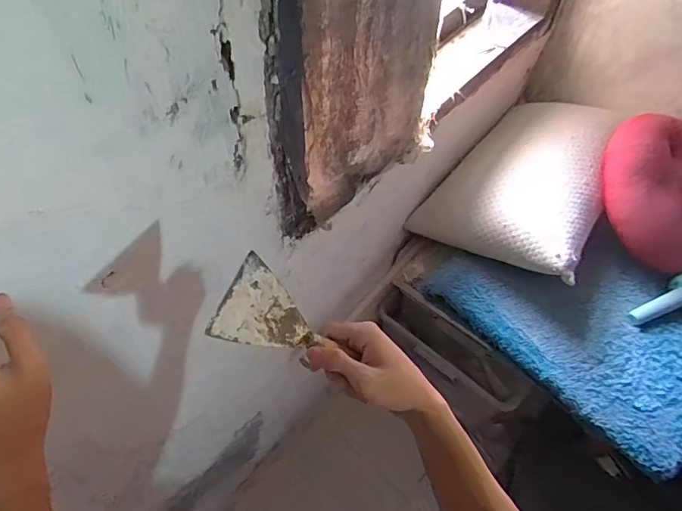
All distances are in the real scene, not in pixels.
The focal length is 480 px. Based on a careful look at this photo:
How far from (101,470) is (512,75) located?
4.414 feet

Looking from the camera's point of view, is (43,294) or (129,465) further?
(129,465)

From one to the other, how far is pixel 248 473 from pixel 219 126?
1.138 m

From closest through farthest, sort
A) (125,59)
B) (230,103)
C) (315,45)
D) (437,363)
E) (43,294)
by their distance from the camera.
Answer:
(125,59), (43,294), (230,103), (315,45), (437,363)

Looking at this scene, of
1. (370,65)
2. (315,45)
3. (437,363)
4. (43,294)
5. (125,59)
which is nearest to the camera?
(125,59)

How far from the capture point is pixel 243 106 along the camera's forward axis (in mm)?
514

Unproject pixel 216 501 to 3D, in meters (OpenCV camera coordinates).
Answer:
(-0.348, 0.685, 1.298)

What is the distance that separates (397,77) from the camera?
2.361 feet

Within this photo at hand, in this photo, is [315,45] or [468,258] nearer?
[315,45]

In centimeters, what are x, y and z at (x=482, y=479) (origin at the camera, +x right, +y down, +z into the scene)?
(13.0, 20.8, 45.3)

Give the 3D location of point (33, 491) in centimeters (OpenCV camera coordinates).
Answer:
(-21.0, 16.1, 30.8)

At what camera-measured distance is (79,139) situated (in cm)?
38.0

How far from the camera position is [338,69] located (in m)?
0.641

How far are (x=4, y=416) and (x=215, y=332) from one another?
165 mm

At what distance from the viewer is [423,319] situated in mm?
1383

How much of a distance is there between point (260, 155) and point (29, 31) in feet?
0.971

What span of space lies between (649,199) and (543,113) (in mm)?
313

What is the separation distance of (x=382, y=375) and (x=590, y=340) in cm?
75.5

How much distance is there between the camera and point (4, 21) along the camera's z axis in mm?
295

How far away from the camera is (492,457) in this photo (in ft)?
5.207

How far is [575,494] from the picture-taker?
1473 mm

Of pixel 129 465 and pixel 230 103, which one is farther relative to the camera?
pixel 129 465

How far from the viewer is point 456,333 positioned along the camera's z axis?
1.260m
